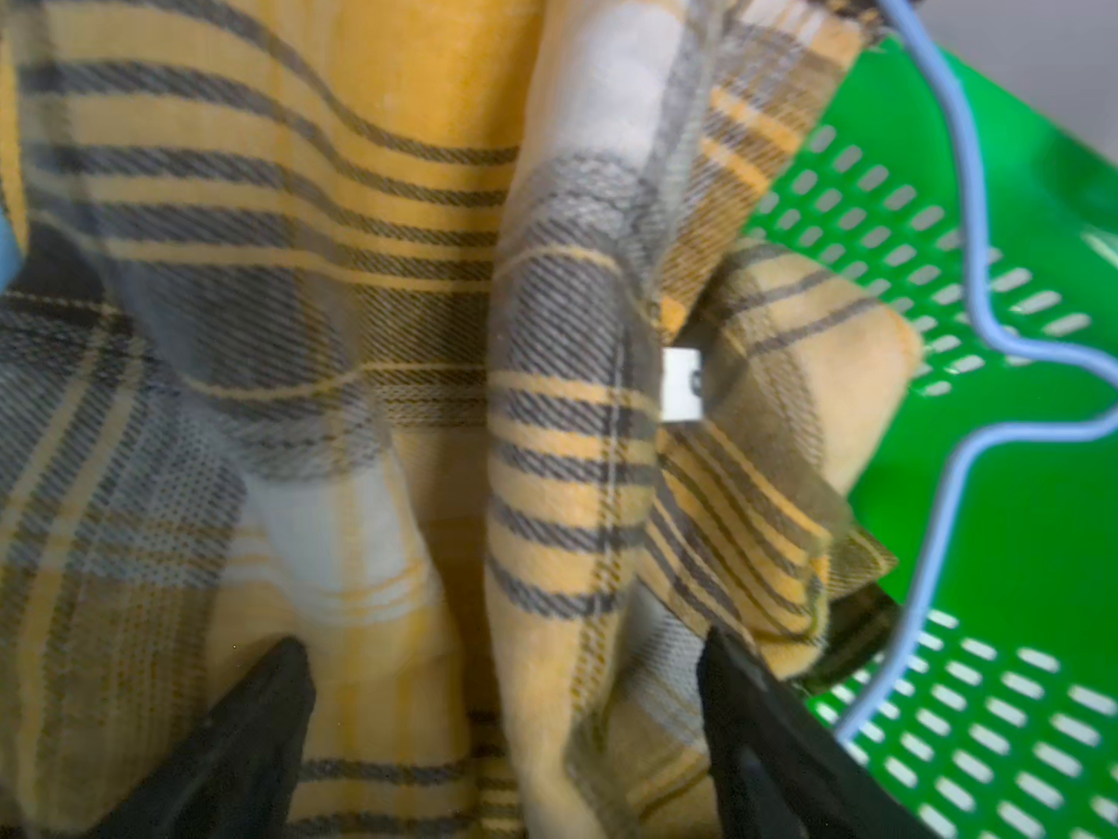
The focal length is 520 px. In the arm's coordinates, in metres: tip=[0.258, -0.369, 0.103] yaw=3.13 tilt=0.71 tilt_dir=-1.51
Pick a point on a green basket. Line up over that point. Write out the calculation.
Green basket: at (1064, 718)
Going straight down, the gripper lands at: (507, 664)
Offset right in the image ≈ 0.118 m
Offset up in the image ≈ -0.016 m
Image right, in the arm's axes = (cos(yaw), sin(yaw)) = (cos(3.13), sin(3.13)) = (-1.000, 0.012)
Image up, in the arm's axes = (-sin(yaw), cos(yaw)) = (-0.012, -1.000)
Move = offset right × image right + offset up × image up = 0.118 × (-1.000, 0.012) + (-0.016) × (-0.012, -1.000) = (-0.118, 0.017) m
Target = tip + move = (0.258, -0.369) + (-0.118, 0.017) = (0.140, -0.352) m
Length of the move = √((-0.118)² + 0.017²) = 0.119 m
Lined up to begin with (within 0.02 m)? 0.119 ≥ 0.02, so no
